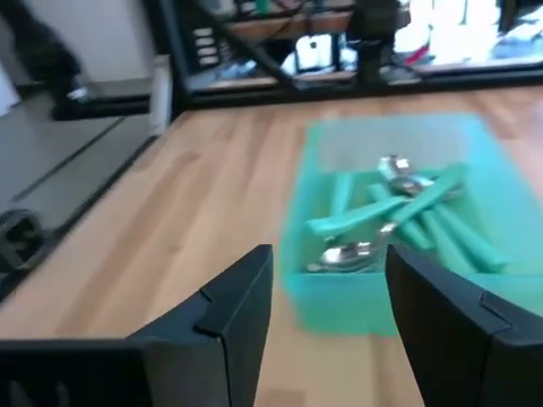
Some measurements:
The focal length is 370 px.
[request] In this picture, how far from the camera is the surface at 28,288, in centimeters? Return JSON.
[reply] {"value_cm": 35.2}
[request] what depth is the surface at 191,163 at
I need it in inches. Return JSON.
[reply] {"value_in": 20.7}
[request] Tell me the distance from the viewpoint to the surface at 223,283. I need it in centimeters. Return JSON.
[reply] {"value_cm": 7.9}
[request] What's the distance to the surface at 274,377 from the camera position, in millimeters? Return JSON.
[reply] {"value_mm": 242}
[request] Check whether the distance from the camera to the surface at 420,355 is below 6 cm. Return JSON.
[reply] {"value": false}
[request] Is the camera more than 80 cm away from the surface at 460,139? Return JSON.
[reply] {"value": false}
